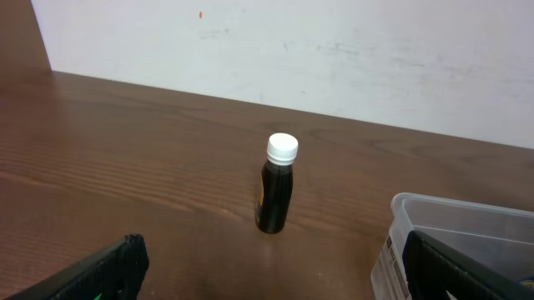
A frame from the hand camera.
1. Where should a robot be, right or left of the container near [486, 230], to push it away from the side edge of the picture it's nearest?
Right.
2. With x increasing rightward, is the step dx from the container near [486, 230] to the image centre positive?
No.
